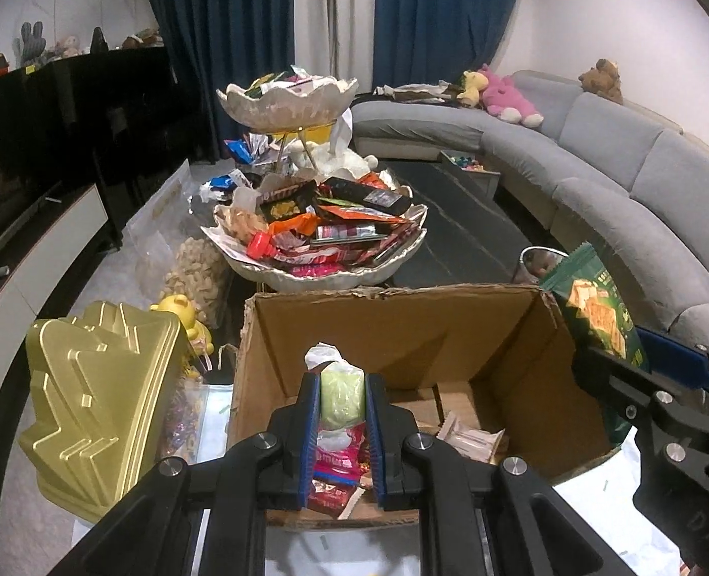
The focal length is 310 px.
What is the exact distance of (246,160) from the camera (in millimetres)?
647

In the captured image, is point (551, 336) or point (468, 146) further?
point (468, 146)

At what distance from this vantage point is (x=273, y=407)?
0.769 ft

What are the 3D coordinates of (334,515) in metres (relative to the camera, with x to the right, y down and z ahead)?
(-0.015, 0.191, 0.211)

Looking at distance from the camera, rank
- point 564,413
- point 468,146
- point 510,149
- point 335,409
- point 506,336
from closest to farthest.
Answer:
1. point 335,409
2. point 564,413
3. point 506,336
4. point 510,149
5. point 468,146

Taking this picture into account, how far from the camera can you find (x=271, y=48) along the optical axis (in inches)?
66.47

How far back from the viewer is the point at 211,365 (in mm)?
338

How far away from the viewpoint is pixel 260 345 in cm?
21.2

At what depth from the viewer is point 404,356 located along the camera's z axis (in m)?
0.264

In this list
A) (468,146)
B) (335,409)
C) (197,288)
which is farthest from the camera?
(468,146)

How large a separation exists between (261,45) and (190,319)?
7.428 feet

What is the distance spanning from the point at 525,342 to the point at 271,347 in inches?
8.66

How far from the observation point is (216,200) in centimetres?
51.9

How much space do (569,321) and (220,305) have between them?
406 mm

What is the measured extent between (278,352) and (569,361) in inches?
9.14

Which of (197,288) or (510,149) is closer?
(197,288)

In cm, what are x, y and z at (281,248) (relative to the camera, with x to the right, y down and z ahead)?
(-8.2, -4.5, 34.3)

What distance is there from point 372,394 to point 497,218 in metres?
0.647

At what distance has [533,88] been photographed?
168.1 centimetres

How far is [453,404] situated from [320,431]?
0.731 feet

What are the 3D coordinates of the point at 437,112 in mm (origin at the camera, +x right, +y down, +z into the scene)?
(490, -1022, 1557)

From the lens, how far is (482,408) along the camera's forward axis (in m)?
0.290

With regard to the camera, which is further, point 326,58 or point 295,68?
point 326,58
